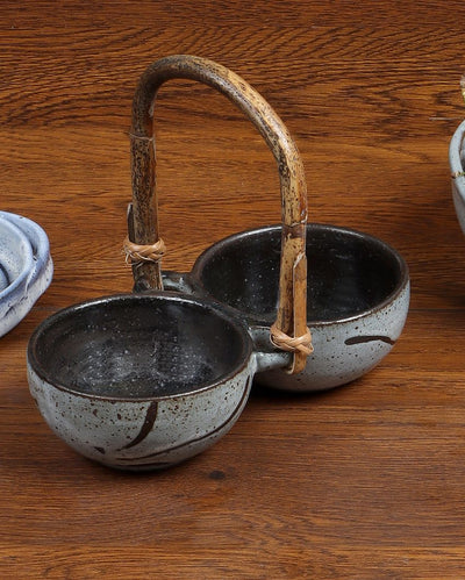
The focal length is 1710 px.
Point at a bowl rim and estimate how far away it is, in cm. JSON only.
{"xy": [141, 298], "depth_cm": 85.2}
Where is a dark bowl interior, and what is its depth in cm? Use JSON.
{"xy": [138, 346], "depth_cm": 86.5}
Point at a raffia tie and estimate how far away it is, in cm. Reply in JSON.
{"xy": [143, 251], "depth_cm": 86.6}
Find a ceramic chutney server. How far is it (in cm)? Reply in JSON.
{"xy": [171, 338], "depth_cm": 86.2}
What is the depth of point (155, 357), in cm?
86.7
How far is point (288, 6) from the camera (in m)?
1.04
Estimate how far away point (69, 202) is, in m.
1.08
